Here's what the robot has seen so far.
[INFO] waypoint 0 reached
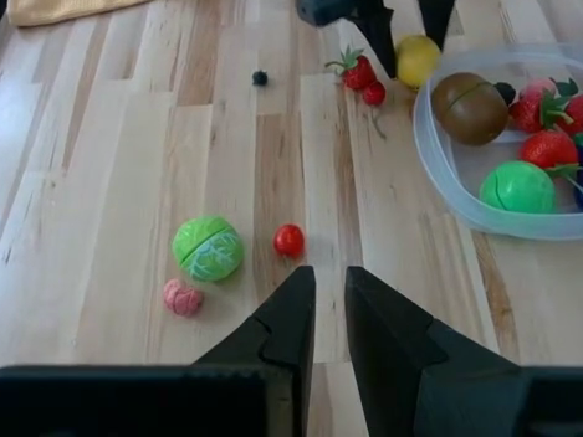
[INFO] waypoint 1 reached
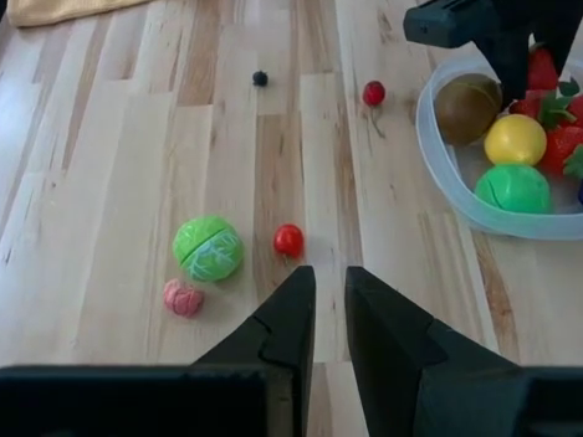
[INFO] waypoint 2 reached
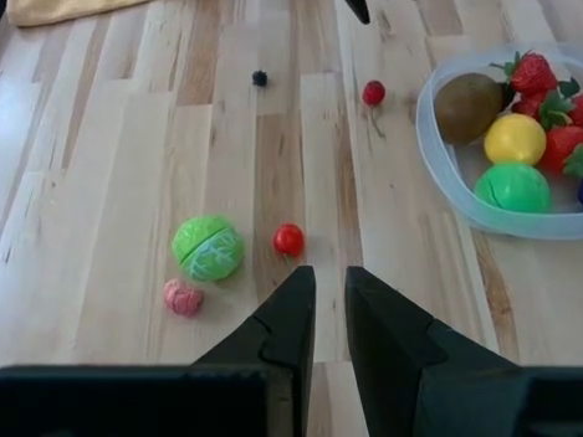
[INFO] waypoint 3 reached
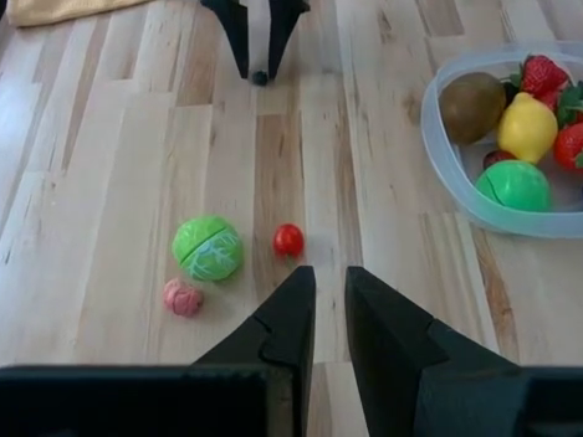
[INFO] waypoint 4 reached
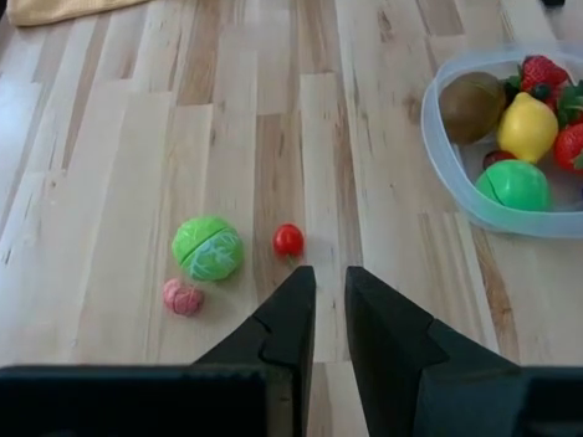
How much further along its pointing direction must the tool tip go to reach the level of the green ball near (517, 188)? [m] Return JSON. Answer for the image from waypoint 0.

{"result_m": 0.173}

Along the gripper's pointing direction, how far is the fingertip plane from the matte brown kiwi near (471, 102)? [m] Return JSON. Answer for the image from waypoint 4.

{"result_m": 0.230}

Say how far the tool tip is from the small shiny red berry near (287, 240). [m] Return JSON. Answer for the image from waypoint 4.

{"result_m": 0.192}

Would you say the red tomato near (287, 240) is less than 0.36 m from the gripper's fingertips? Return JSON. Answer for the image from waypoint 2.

{"result": true}

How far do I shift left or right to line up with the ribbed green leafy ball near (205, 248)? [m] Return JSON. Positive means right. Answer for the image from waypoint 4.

{"right_m": -0.076}

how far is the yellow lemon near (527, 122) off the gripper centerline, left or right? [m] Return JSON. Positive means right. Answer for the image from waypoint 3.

{"right_m": 0.163}

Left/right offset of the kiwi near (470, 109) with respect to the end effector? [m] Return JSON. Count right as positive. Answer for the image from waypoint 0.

{"right_m": 0.122}

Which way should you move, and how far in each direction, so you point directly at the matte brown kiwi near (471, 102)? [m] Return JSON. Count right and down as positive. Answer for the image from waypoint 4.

{"right_m": 0.123, "down_m": -0.033}

